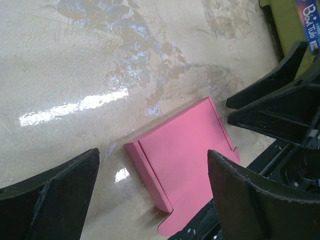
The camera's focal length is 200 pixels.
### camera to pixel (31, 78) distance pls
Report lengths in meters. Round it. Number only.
0.17

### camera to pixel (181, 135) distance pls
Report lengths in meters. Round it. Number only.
0.22

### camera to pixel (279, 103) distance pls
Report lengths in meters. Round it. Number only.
0.21

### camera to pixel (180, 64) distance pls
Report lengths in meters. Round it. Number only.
0.27

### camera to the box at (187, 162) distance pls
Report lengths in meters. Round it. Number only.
0.22

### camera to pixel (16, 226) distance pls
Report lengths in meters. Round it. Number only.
0.06

